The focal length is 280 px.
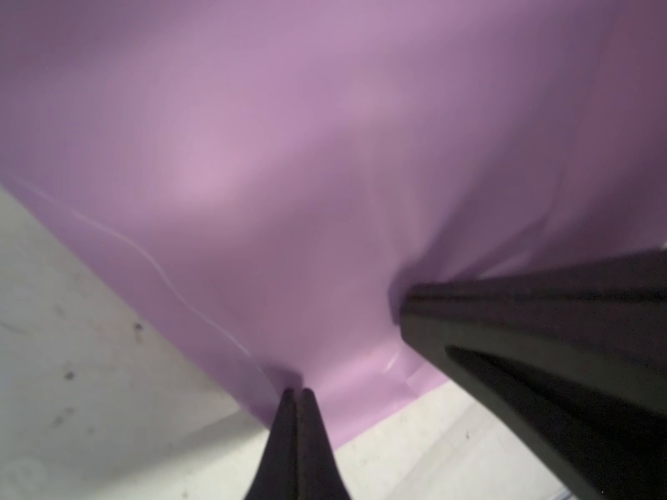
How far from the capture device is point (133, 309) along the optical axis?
0.228 feet

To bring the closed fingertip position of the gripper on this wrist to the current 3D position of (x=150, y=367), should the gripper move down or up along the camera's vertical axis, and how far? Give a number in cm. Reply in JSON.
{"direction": "up", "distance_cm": 1.8}

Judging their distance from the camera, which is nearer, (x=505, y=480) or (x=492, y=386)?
(x=492, y=386)

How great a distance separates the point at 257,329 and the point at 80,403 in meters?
0.051

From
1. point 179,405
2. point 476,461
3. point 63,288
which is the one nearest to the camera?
point 63,288

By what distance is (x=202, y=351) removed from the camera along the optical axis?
80mm

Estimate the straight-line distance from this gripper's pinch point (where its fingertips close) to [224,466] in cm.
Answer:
3.3

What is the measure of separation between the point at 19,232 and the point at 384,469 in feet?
0.486

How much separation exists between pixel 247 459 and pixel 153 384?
4.4 cm

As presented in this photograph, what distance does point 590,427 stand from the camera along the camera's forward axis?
85 millimetres

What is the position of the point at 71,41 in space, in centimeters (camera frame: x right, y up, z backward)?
(-5.2, 3.8, -4.9)

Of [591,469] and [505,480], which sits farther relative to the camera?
[505,480]

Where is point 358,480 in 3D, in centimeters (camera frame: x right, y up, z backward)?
(1.0, -9.1, -12.2)

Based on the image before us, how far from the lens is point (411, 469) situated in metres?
0.133

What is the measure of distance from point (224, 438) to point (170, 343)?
0.126 ft

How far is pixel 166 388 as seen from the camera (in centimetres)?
7.9

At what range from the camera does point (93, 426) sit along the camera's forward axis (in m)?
0.074

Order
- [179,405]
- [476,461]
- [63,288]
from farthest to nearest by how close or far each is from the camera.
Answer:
[476,461] → [179,405] → [63,288]

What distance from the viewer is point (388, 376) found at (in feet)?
0.359

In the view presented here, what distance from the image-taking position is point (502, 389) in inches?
3.34

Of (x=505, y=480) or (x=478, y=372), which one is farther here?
(x=505, y=480)

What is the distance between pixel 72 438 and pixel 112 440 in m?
0.010

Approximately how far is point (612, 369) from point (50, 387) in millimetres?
125

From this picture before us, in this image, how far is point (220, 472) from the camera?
95 mm

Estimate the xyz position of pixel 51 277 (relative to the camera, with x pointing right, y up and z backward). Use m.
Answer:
(-0.068, -0.006, -0.060)

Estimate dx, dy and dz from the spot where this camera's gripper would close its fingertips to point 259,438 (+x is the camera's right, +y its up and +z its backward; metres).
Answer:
(-0.014, -0.012, -0.003)

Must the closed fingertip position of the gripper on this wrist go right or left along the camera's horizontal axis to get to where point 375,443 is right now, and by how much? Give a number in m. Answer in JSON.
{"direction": "right", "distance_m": 0.029}
